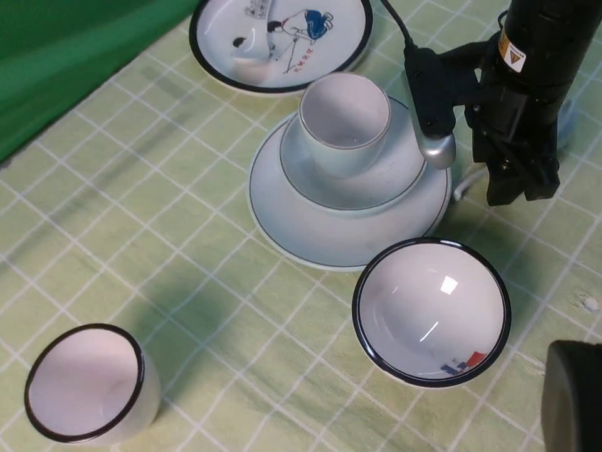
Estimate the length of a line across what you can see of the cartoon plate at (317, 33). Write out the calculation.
True size ≈ 17.5 cm
Opposite edges: (190, 47), (365, 47)
Size in pixels = 365 − 190 = 175 px
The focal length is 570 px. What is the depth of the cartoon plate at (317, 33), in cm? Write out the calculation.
Depth = focal length × true size / size in pixels = 570 × 17.5 / 175 = 57.0 cm
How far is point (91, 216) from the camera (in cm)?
50.5
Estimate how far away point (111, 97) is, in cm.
56.8
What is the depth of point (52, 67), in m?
0.534
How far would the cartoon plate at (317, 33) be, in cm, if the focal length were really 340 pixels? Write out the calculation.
Depth = focal length × true size / size in pixels = 340 × 17.5 / 175 = 34.0 cm
